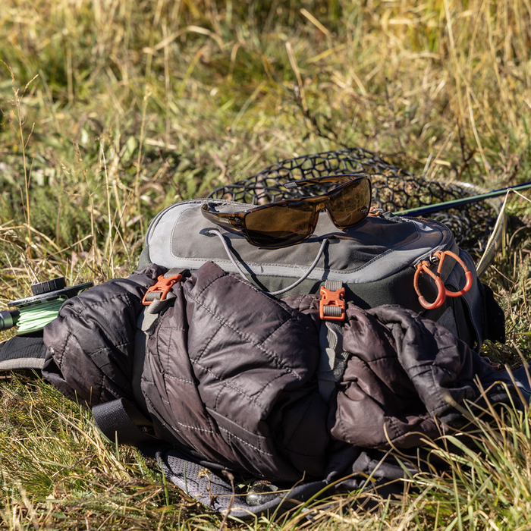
which farther the elastic cord seen at column 284, row 289 or the landing net: The landing net
depth reading for the brown polarized lens seen at column 280, row 224: 0.670 metres
estimated depth of the sunglasses: 0.668 metres
depth reading for the backpack seen at column 344, row 259: 0.660 metres
the brown polarized lens seen at column 280, row 224 overall length: 0.061 metres
